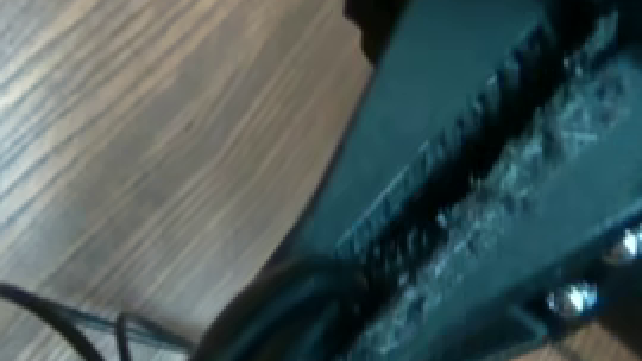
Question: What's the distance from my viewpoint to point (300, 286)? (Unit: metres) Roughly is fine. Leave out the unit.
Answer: 0.10

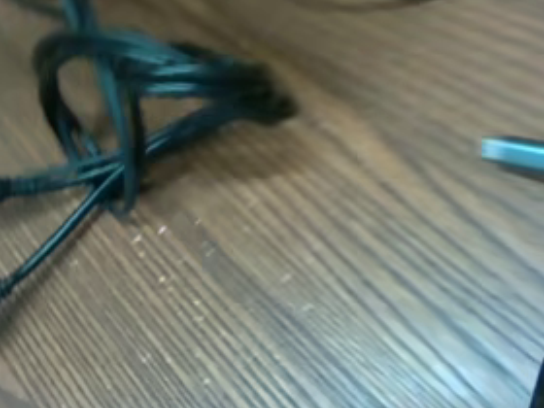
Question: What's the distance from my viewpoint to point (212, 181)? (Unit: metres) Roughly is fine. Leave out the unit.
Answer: 0.25

